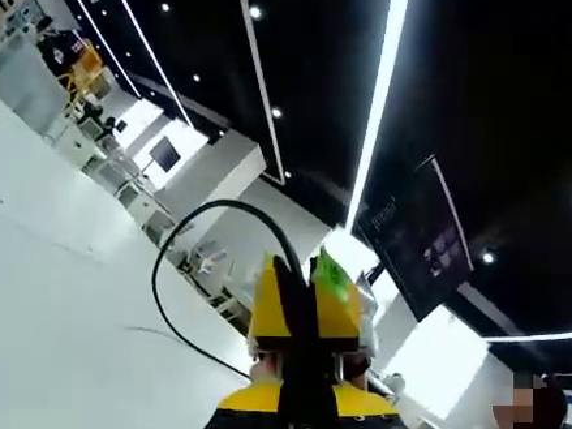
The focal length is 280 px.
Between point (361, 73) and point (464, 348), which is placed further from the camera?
point (464, 348)

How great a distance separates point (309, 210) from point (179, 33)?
429.2 cm

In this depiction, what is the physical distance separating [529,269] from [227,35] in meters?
4.886

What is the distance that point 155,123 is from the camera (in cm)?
665.9

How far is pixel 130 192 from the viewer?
2643mm

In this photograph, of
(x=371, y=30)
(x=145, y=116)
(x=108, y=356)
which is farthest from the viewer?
(x=145, y=116)

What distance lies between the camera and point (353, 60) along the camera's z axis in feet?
7.641

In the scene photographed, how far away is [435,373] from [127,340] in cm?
509.5

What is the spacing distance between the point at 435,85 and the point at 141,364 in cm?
255.4

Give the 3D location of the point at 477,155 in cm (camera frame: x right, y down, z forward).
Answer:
(176.5, -61.3, 207.6)

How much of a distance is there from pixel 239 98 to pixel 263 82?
1157 millimetres

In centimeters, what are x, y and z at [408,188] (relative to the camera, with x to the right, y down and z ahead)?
(38.3, -9.0, 80.4)

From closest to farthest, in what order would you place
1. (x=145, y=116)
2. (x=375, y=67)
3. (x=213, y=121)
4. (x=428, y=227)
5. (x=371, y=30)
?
(x=428, y=227), (x=371, y=30), (x=375, y=67), (x=213, y=121), (x=145, y=116)

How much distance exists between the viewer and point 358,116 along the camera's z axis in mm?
2913

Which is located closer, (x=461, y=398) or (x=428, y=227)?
(x=428, y=227)

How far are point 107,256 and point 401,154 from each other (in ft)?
9.879

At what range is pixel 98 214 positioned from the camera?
595 millimetres

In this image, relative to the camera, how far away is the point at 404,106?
2.332m

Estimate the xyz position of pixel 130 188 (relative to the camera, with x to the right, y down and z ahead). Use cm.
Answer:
(-168.7, -33.0, 264.9)

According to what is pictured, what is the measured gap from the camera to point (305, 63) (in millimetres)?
2782

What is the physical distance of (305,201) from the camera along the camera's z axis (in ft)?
18.166

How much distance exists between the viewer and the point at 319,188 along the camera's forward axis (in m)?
4.812

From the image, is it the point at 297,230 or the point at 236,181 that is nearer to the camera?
the point at 236,181
